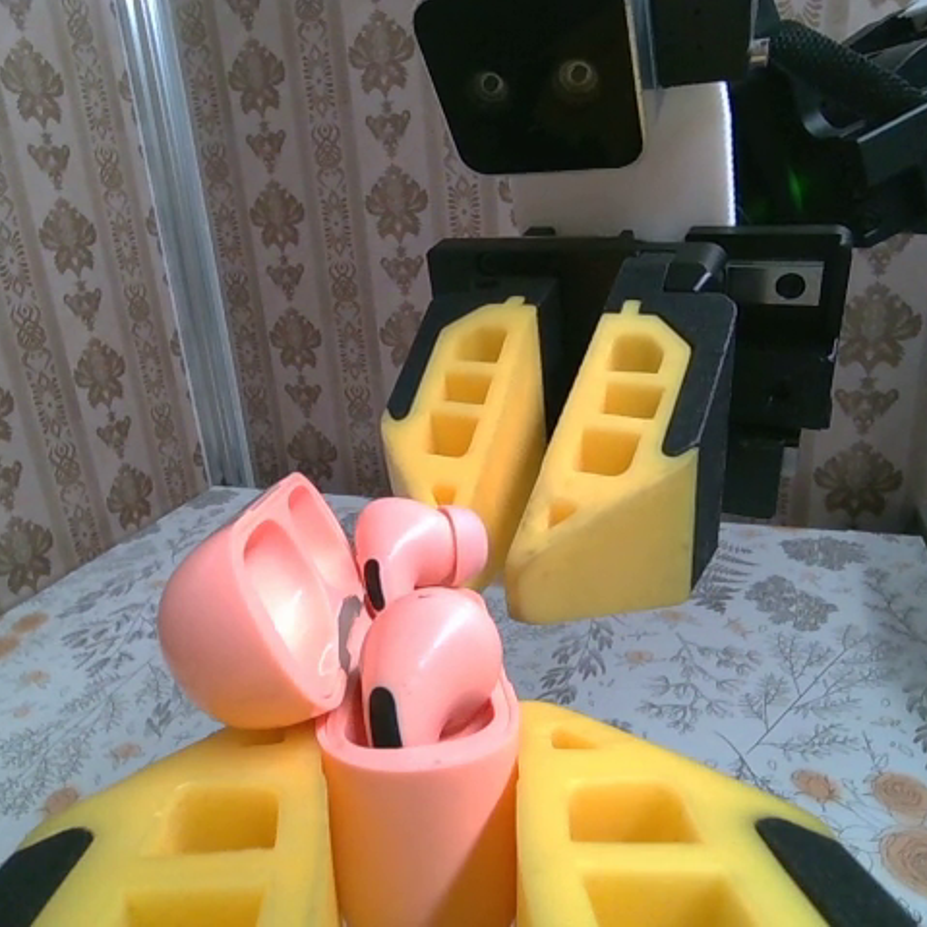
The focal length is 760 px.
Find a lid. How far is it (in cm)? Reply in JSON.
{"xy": [262, 602], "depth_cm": 6.9}
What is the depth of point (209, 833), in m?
0.07
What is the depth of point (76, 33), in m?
0.72
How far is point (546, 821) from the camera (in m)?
0.06
